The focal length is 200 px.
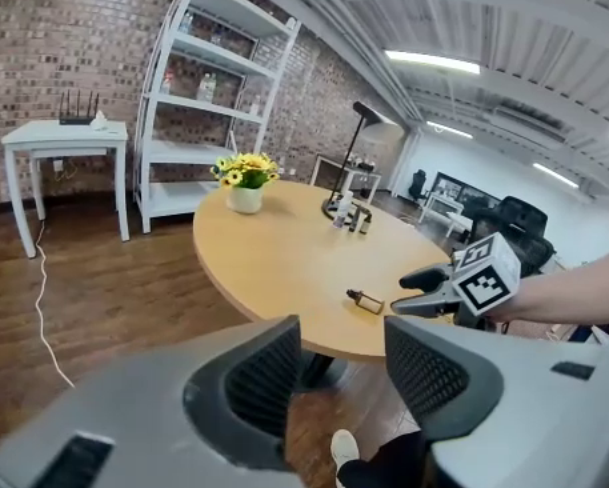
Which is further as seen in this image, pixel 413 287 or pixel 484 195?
pixel 484 195

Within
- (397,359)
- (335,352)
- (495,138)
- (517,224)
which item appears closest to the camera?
(397,359)

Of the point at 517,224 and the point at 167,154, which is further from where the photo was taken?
the point at 167,154

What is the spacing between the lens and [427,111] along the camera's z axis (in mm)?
4074

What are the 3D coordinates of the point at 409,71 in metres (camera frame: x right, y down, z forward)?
(1.935, -3.345, 2.675)

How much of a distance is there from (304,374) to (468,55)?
3987 mm

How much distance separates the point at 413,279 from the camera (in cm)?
35.0

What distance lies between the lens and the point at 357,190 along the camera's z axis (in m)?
4.714

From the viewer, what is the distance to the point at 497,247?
0.185 meters

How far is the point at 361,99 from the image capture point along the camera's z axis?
3.140m

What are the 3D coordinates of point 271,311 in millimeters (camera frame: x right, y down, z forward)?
(-59, 116, 350)

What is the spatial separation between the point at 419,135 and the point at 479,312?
6.003m

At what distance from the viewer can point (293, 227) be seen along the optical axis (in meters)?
0.635

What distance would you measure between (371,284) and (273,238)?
0.283 meters

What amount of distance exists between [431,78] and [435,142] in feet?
6.983

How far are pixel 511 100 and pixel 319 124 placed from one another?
11.433 feet

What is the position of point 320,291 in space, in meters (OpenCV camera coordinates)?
(0.032, 0.100, 0.423)

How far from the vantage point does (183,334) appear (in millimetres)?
973

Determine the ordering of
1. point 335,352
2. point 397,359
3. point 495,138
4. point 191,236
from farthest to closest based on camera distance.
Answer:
1. point 495,138
2. point 191,236
3. point 335,352
4. point 397,359

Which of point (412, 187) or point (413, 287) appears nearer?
point (413, 287)

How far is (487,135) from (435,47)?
3250mm

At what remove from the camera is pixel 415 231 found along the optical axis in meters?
0.955

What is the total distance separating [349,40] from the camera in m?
1.951
